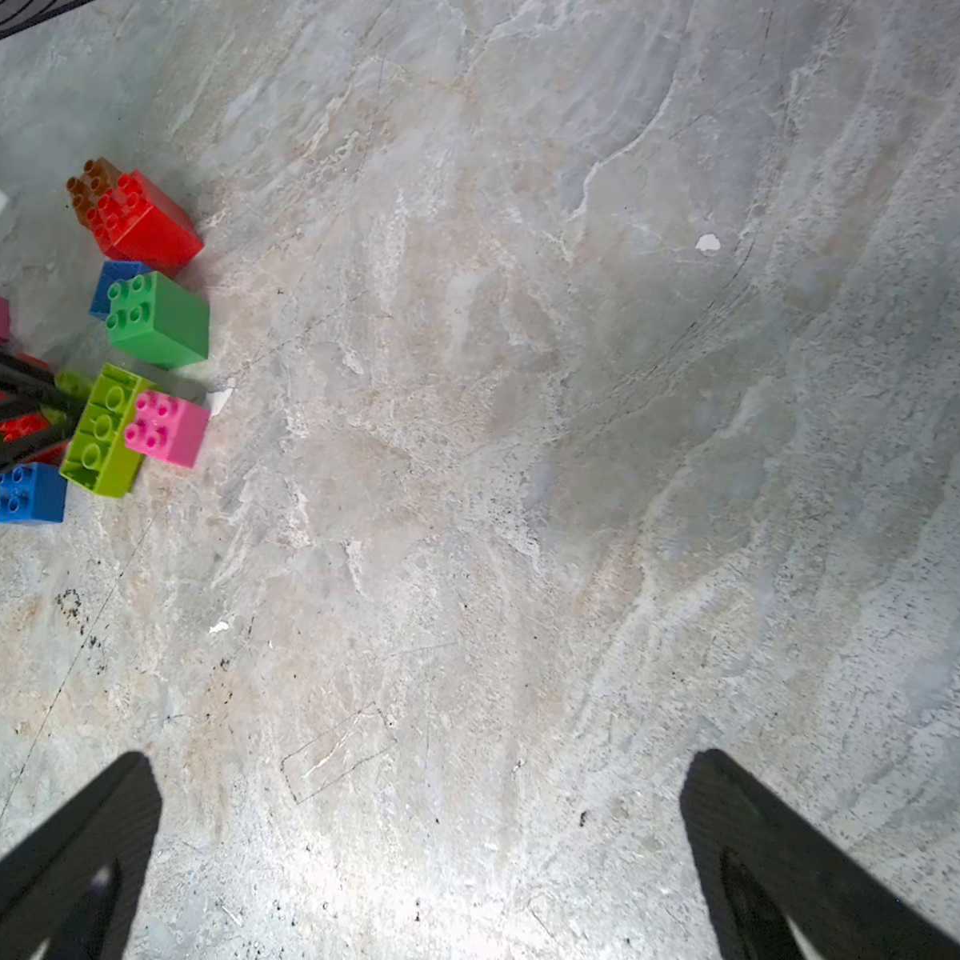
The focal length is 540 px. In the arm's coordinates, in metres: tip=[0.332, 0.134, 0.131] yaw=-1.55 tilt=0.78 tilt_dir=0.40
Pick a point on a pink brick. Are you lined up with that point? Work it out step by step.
Pink brick: pixel (166, 428)
Spot straight below the gripper: (525, 693)
Offset right in the image ~ -0.175 m
Offset up in the image ~ 0.116 m
Image right, in the arm's axes = (cos(yaw), sin(yaw)) = (cos(-1.55), sin(-1.55)) = (0.021, -1.000)
Image up, in the arm's axes = (-sin(yaw), cos(yaw)) = (1.000, 0.021)
Move = offset right * image right + offset up * image up = -0.175 * (0.021, -1.000) + 0.116 * (1.000, 0.021) = (0.112, 0.177) m
Target = tip + move = (0.332, 0.134) + (0.112, 0.177) = (0.444, 0.311) m
Distance to move = sqrt(0.112**2 + 0.177**2) = 0.209 m
Lined up (within 0.02 m)? 0.209 >= 0.02, so no
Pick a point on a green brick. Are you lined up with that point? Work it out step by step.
Green brick: pixel (156, 325)
Spot straight below the gripper: (525, 693)
Offset right in the image ~ -0.175 m
Offset up in the image ~ 0.164 m
Image right, in the arm's axes = (cos(yaw), sin(yaw)) = (cos(-1.55), sin(-1.55)) = (0.021, -1.000)
Image up, in the arm's axes = (-sin(yaw), cos(yaw)) = (1.000, 0.021)
Move = offset right * image right + offset up * image up = -0.175 * (0.021, -1.000) + 0.164 * (1.000, 0.021) = (0.160, 0.178) m
Target = tip + move = (0.332, 0.134) + (0.160, 0.178) = (0.492, 0.312) m
Distance to move = sqrt(0.160**2 + 0.178**2) = 0.239 m
Lined up (within 0.02 m)? 0.239 >= 0.02, so no
